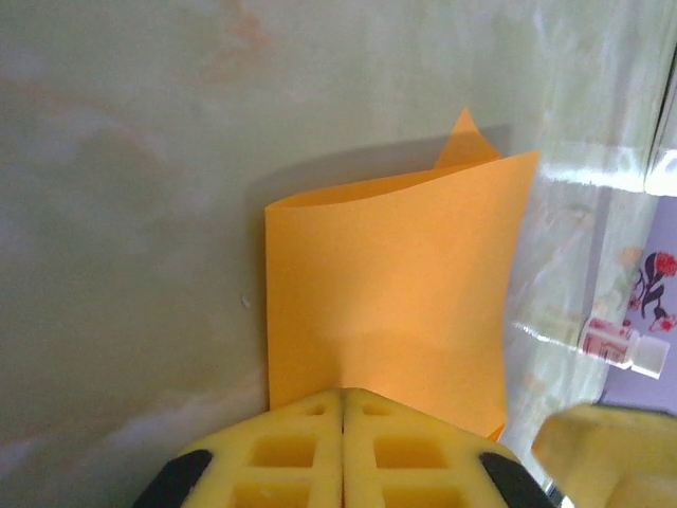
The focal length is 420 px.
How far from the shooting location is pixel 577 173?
19.7cm

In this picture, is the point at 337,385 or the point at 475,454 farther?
the point at 337,385

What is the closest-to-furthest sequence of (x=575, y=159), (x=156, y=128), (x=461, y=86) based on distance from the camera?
(x=156, y=128), (x=461, y=86), (x=575, y=159)

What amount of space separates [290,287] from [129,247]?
29mm

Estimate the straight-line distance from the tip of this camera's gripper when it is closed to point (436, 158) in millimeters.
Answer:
58

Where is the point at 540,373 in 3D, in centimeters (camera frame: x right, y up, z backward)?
(11.9, -7.1, -24.4)

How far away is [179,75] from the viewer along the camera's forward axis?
5.3 cm

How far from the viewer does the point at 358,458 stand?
2.46 inches

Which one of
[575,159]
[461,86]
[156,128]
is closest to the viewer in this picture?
[156,128]

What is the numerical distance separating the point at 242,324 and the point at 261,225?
1.7cm

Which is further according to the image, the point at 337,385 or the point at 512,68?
the point at 512,68

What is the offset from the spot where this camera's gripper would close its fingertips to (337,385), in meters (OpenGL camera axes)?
(-0.001, 0.001, 0.005)

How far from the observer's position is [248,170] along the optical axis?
0.064 m

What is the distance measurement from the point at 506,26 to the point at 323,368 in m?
0.101

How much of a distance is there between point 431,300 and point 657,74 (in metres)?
0.287

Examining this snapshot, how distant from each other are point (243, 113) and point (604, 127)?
0.220 meters

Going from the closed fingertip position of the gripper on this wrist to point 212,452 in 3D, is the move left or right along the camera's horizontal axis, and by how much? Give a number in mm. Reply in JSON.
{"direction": "left", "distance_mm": 21}

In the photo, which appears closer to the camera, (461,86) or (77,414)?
(77,414)

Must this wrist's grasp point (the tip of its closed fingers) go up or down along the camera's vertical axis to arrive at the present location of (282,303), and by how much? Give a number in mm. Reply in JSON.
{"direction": "up", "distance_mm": 21}

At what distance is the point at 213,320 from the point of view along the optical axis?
0.066 metres

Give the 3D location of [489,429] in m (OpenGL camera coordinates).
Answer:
(0.061, -0.071, -0.168)

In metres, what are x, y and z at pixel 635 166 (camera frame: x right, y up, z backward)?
(0.219, 0.064, -0.304)

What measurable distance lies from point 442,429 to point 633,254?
447 millimetres

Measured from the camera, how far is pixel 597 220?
25.4 centimetres

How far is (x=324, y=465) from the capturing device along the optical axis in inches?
2.39

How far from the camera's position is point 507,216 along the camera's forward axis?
129 millimetres

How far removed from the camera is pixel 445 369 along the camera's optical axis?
126 millimetres
